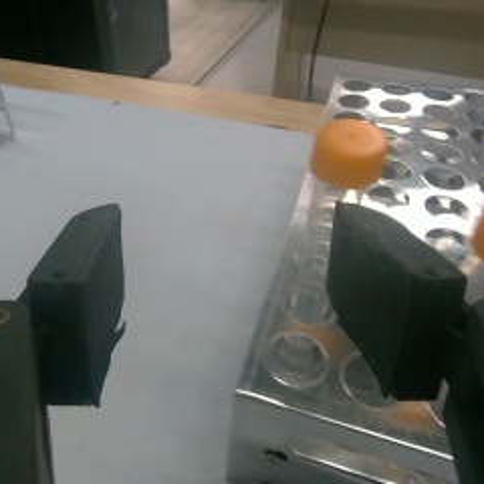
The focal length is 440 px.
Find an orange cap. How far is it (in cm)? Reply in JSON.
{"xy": [351, 146], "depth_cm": 12.3}
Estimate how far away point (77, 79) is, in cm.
51.1
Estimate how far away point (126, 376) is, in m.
0.213
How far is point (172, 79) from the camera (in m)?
2.080
